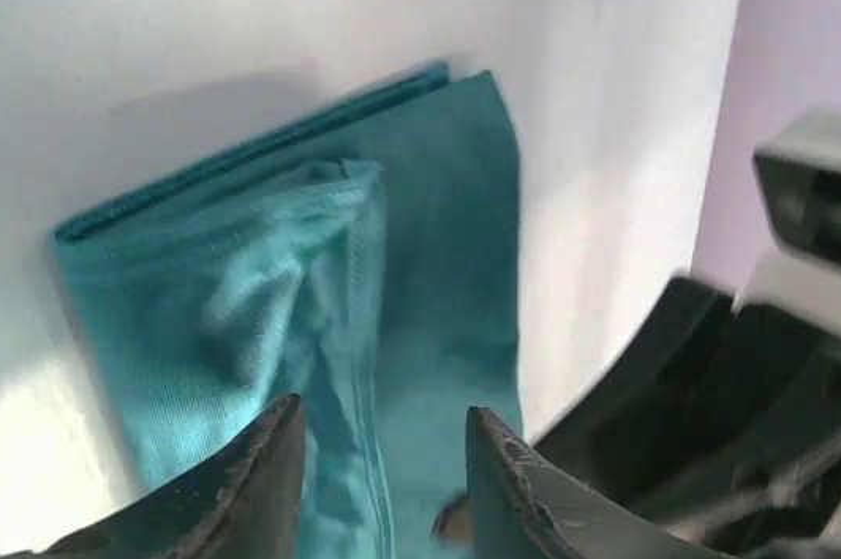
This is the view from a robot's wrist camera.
To line the gripper up with the fabric at [297, 270], it needs to move 2.1 cm to the left.
To be level with the fabric at [297, 270], the gripper must still advance 3.7 cm.
